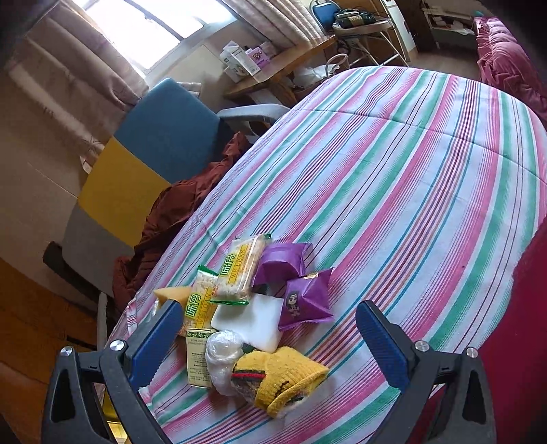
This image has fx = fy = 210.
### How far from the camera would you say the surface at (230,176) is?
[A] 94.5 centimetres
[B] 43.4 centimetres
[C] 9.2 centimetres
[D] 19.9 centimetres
B

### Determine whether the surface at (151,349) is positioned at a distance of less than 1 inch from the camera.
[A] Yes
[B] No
B

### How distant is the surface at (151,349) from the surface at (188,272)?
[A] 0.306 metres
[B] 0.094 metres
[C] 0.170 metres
A

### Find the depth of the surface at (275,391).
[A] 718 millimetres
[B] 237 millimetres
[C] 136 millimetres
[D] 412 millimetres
C

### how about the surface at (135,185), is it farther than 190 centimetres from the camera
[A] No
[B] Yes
A

